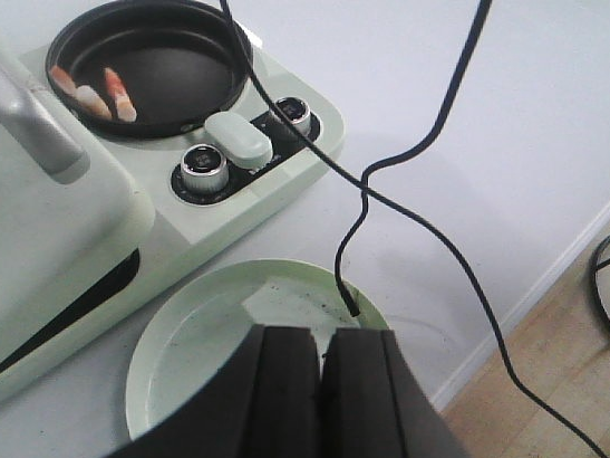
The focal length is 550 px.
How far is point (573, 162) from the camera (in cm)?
52.9
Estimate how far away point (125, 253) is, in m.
0.331
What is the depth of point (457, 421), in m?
1.154
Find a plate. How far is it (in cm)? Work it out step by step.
Pixel: (203, 323)
Edge pixels: (128, 374), (334, 285)
Size in pixels = √((334 - 128)² + (374 - 285)²) = 224 px
Physical size ≈ 15.8 cm
Distance from the camera = focal length × physical size / size in pixels = 550 × 15.8 / 224 = 38.8 cm
